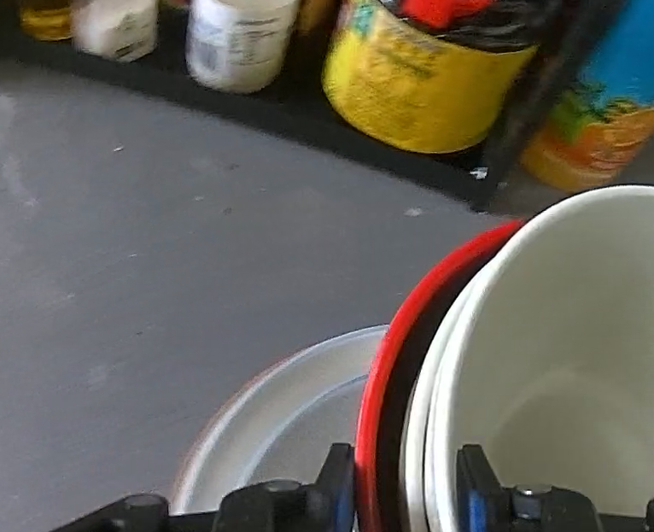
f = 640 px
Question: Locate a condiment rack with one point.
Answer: (289,105)

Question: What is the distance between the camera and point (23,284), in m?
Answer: 0.279 m

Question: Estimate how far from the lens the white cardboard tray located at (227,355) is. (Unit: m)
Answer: No white cardboard tray in view

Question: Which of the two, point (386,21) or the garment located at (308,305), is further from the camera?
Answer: No garment in view

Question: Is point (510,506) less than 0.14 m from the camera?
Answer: Yep

